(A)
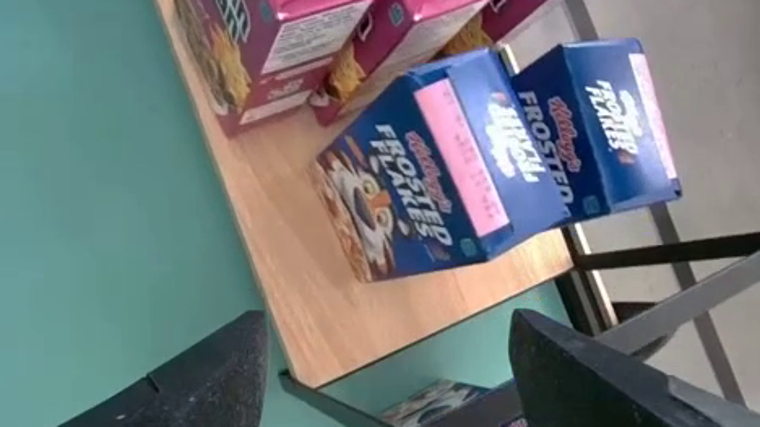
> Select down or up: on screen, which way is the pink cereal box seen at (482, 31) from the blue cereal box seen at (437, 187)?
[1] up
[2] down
[1]
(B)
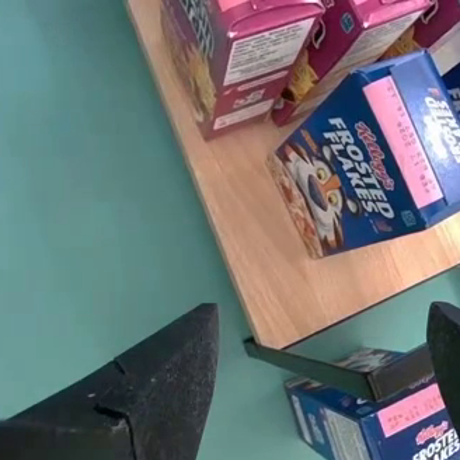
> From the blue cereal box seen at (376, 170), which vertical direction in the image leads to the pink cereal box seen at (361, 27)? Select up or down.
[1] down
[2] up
[2]
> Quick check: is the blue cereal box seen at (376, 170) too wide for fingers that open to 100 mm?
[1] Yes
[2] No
[2]
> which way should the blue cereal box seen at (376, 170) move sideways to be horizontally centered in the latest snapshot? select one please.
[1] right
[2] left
[2]
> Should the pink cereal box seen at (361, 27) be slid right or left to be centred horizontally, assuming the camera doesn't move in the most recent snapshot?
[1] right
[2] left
[2]
